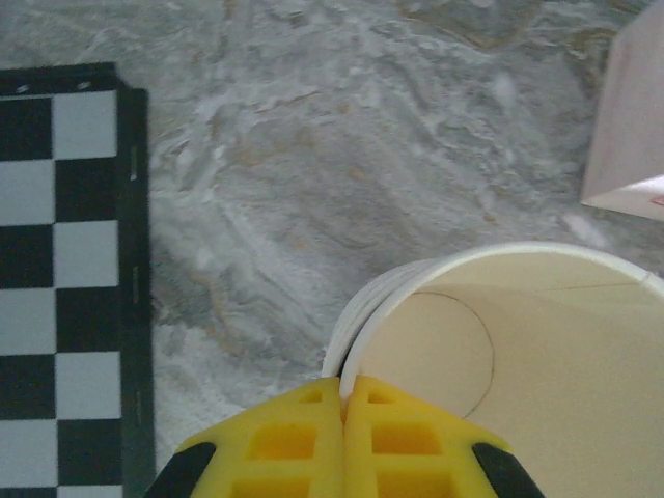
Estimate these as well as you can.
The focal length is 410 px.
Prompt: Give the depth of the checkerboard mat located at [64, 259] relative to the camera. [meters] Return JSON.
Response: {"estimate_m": 0.247}

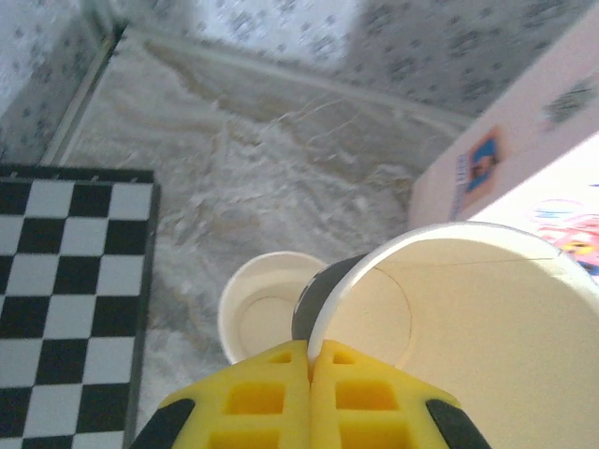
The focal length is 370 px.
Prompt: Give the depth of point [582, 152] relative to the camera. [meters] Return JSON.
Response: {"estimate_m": 0.223}

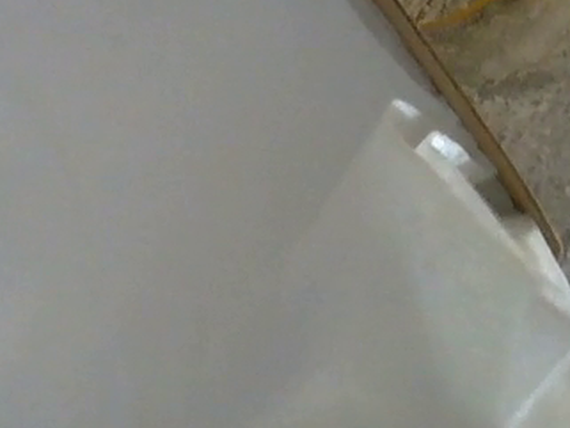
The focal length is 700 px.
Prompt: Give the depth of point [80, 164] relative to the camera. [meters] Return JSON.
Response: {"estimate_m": 0.141}

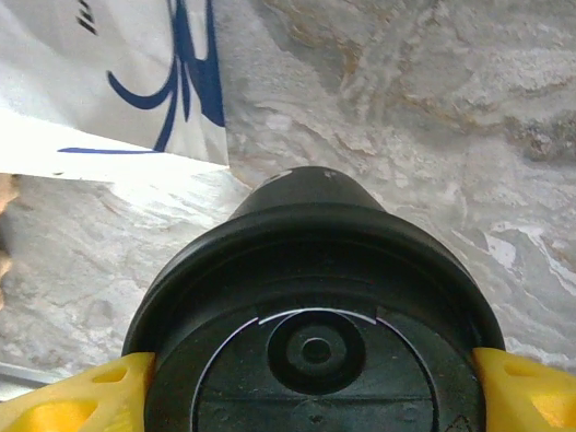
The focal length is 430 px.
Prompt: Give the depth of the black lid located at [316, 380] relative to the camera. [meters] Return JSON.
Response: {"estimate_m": 0.083}

